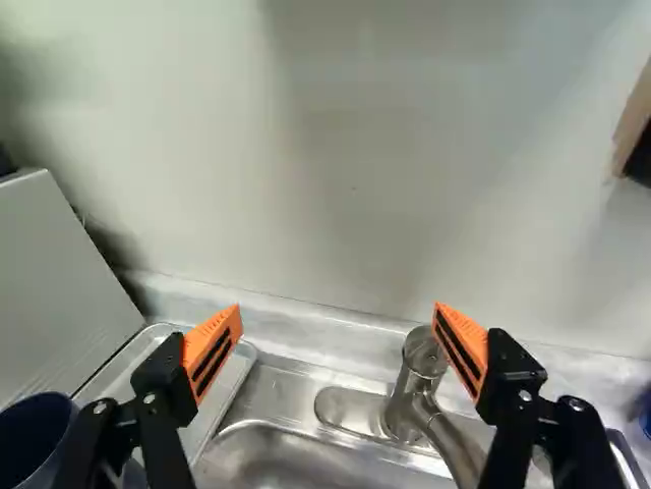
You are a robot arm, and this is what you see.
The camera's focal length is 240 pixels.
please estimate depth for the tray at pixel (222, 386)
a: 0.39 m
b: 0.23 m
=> a: 0.39 m
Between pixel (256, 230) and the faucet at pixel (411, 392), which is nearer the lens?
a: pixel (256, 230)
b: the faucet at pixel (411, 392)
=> b: the faucet at pixel (411, 392)
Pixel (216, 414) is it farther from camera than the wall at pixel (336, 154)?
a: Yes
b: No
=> a: Yes
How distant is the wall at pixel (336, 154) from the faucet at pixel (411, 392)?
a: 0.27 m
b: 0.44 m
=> a: 0.27 m
